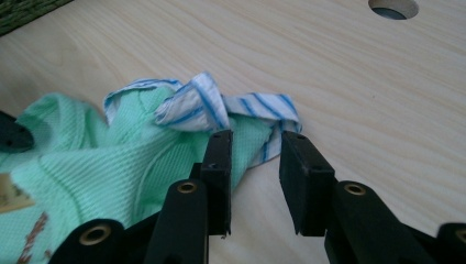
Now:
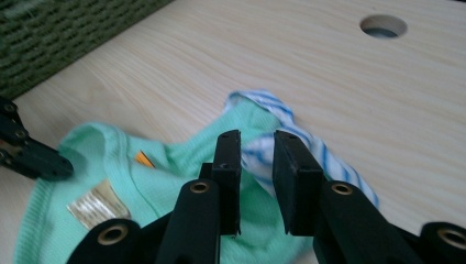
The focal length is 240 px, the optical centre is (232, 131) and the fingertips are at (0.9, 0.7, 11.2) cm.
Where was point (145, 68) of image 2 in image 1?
[127, 30]
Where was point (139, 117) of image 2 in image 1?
[116, 85]
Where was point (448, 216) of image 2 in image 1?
[446, 212]
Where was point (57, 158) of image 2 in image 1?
[13, 127]
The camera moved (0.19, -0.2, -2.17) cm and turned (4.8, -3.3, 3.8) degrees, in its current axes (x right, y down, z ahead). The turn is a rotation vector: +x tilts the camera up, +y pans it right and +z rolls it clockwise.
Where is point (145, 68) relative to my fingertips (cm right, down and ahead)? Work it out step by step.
In image 1: (127, 30)
Lens distortion: small
Without the rotation = (127, 30) rotated by (-4.8, 3.3, -3.8) degrees = (140, 61)
Parallax in y = 61 − 68 = -7 px, too small to triangulate
Depth by eye ≈ 28.9 cm
Right of the camera = (x − centre x) × depth / focal length = (145 − 232) × 28.9 / 240 = -10.5 cm
Down from the camera = (y − centre y) × depth / focal length = (68 − 131) × 28.9 / 240 = -7.6 cm
Offset = (right, down, depth) − fingertips = (-10.5, -7.6, 28.9) − (0.9, 0.7, 11.2) = (-11.4, -8.3, 17.7) cm
Would the fingertips close on that exact spot? no
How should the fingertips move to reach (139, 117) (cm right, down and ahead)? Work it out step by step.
In image 1: (116, 85)
Lens distortion: small
Without the rotation = (116, 85) rotated by (-4.8, 3.3, -3.8) degrees = (132, 113)
Parallax in x = 132 − 139 = -7 px, too small to triangulate
Depth by eye ≈ 24.6 cm
Right of the camera = (x − centre x) × depth / focal length = (139 − 232) × 24.6 / 240 = -9.5 cm
Down from the camera = (y − centre y) × depth / focal length = (117 − 131) × 24.6 / 240 = -1.4 cm
Offset = (right, down, depth) − fingertips = (-9.5, -1.4, 24.6) − (0.9, 0.7, 11.2) = (-10.4, -2.1, 13.4) cm
Would the fingertips close on that exact spot? no
